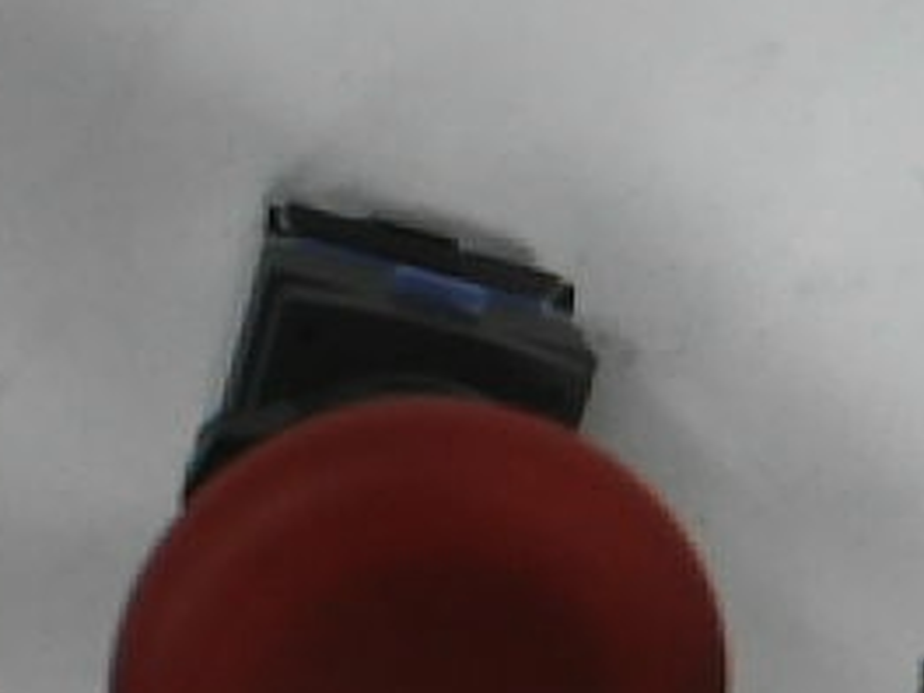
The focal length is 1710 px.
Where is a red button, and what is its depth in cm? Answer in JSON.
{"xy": [418, 691], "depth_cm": 10.3}
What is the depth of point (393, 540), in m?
0.10
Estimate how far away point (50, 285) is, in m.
0.17
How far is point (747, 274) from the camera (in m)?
0.18
